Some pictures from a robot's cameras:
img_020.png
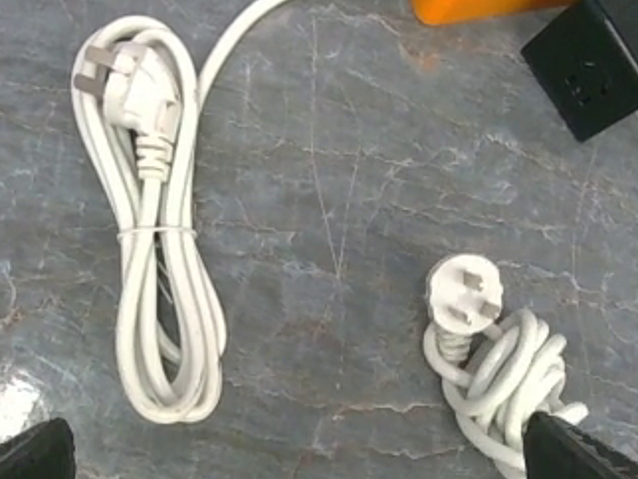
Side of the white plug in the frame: right.
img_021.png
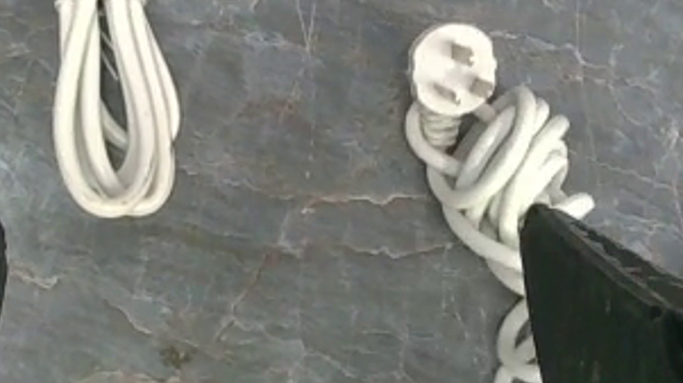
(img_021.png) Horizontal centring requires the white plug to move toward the left.
